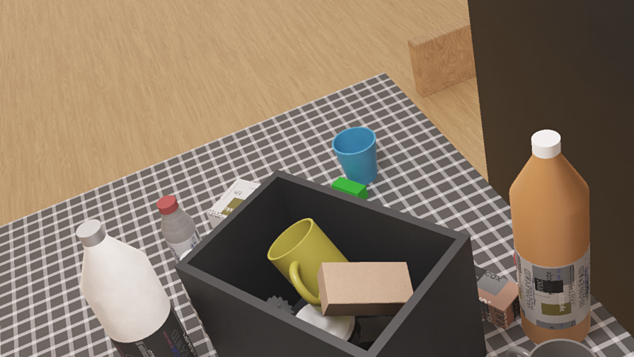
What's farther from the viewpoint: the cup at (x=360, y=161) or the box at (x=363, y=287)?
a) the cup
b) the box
a) the cup
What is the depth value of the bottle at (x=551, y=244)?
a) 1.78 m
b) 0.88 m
b) 0.88 m
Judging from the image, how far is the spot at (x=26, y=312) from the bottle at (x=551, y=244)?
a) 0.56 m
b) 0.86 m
b) 0.86 m
